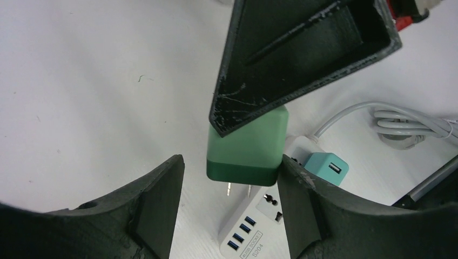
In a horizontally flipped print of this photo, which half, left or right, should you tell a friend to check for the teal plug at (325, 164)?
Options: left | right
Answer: left
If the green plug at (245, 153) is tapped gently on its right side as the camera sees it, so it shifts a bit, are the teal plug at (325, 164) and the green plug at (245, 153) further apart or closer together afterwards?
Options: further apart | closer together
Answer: further apart
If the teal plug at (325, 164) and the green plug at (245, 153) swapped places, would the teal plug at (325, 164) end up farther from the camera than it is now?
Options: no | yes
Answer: no
